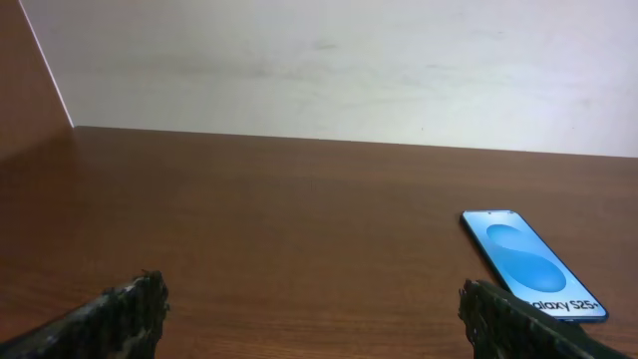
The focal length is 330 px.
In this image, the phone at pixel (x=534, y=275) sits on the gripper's right.
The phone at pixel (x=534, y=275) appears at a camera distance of 32.3 cm.
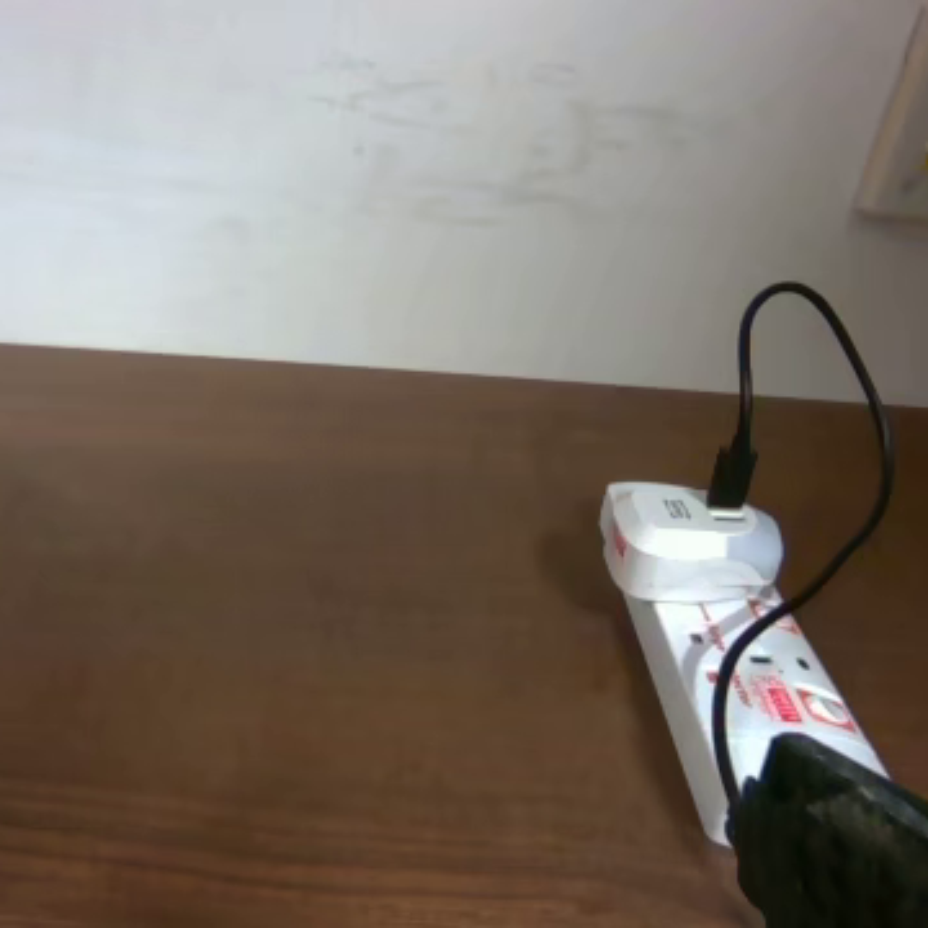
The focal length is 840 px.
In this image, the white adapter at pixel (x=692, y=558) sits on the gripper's right.
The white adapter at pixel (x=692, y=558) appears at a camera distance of 34.7 cm.
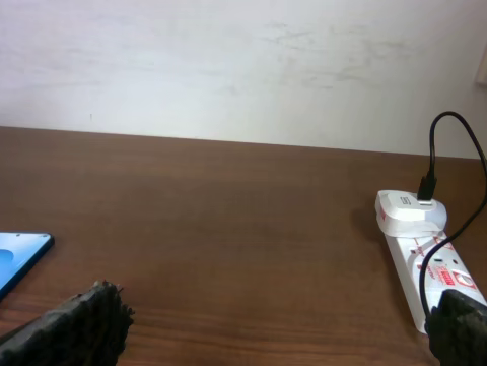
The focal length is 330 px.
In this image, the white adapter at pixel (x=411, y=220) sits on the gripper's right.
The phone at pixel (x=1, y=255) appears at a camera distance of 31.9 cm.
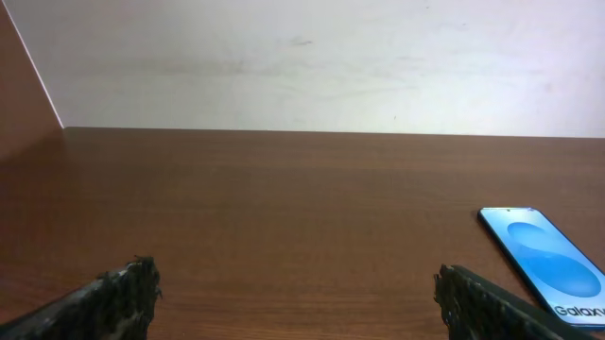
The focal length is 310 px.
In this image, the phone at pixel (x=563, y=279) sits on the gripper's right.
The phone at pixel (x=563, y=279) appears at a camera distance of 29.3 cm.
